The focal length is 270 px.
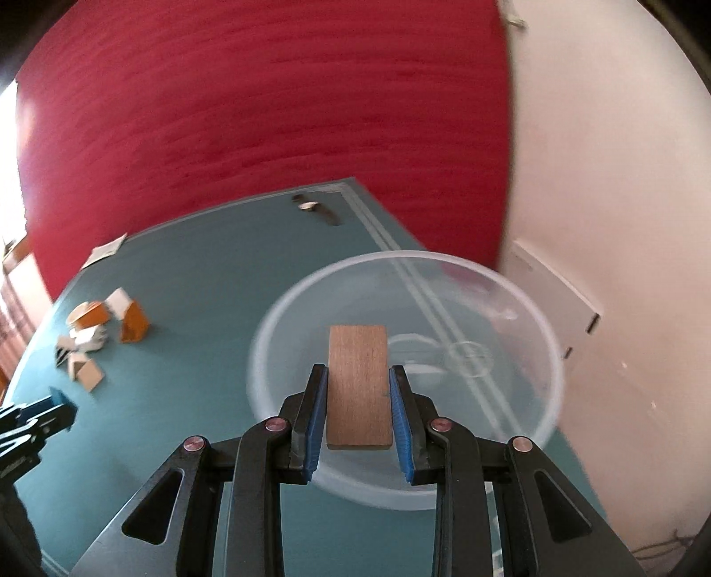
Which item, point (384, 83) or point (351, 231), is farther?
point (384, 83)

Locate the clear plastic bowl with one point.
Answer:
(533, 311)

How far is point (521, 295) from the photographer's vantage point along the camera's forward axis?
206 mm

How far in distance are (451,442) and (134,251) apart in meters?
0.656

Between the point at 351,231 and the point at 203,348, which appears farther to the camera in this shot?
the point at 351,231

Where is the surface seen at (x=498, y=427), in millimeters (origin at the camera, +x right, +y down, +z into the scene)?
(95, 86, 152)

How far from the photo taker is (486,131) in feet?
1.979

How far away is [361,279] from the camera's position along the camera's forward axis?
0.261m

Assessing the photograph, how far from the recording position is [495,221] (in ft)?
2.592

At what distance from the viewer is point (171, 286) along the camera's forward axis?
318 mm

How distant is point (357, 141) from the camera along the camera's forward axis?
0.578 m

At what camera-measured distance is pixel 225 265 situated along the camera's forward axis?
34.5 cm

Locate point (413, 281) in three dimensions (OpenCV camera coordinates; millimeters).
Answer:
(57, -19, 270)

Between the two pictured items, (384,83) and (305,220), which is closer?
(305,220)

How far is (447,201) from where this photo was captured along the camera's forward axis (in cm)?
71.4

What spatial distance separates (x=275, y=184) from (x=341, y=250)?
37.7 cm

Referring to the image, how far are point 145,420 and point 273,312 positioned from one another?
0.152 meters

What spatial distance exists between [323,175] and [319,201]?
0.525 feet

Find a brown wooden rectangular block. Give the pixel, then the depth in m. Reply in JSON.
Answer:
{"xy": [359, 386], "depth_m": 0.113}
